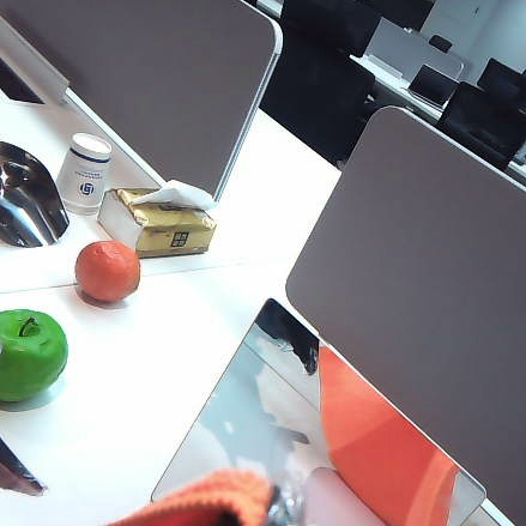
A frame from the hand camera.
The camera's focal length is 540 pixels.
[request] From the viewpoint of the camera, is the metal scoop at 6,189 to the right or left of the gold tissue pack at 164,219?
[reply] Left
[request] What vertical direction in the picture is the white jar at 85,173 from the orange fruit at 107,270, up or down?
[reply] Up
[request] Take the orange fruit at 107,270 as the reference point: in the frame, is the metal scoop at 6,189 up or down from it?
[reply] Up
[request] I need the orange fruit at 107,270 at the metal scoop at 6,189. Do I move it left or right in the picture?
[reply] Left
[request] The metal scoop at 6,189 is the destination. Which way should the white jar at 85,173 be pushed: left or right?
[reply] Left
